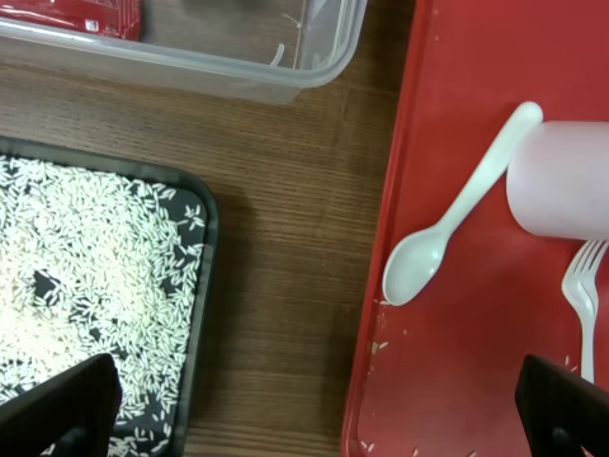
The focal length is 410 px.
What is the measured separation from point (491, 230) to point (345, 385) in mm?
141

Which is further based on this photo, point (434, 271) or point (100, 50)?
point (434, 271)

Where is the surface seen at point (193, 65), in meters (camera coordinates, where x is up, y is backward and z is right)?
(0.073, -0.186, -0.049)

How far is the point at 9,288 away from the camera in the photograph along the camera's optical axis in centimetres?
22.9

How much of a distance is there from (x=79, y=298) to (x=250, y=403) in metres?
0.119

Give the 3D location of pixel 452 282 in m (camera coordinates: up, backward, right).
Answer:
(-0.036, -0.270, 0.098)

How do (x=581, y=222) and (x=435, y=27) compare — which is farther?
(x=435, y=27)

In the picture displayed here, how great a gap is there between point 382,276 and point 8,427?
21.8 cm

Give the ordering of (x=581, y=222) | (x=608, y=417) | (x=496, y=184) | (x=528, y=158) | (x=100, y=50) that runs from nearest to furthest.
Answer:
(x=608, y=417)
(x=100, y=50)
(x=581, y=222)
(x=528, y=158)
(x=496, y=184)

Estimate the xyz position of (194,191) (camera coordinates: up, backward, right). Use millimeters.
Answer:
(21, -240, -63)

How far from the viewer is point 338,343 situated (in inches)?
10.47

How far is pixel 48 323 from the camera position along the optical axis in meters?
0.234

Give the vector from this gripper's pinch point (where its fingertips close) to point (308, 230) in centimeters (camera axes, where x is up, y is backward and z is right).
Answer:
(3.3, -16.1, 0.0)

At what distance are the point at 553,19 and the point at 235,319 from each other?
284 mm

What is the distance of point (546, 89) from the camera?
0.267 m

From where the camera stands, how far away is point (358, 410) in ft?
0.881

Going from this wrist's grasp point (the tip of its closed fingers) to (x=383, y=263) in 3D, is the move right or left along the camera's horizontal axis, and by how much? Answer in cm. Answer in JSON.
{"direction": "right", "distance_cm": 4.7}

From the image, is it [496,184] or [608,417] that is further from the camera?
[496,184]

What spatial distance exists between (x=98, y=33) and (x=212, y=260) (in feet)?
0.454

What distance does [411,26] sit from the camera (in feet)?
0.816

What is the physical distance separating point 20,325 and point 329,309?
0.175 meters

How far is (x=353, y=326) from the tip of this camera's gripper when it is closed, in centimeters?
17.6

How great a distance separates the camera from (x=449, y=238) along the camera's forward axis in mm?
265

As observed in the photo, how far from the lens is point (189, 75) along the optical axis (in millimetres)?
221

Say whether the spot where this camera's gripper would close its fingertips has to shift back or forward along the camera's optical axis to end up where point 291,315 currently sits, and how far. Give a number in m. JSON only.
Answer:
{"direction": "forward", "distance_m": 0.165}

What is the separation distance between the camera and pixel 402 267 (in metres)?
0.257

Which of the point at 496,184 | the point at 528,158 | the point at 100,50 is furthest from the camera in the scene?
the point at 496,184
